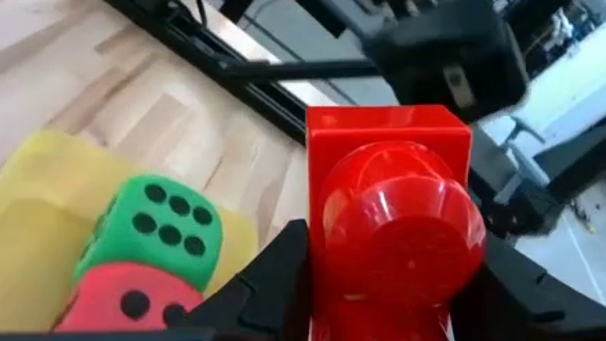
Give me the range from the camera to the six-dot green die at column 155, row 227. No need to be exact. 12 inches, roughly.
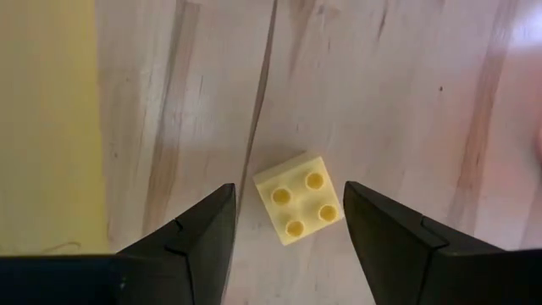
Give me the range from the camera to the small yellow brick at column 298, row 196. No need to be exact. 5 inches, roughly.
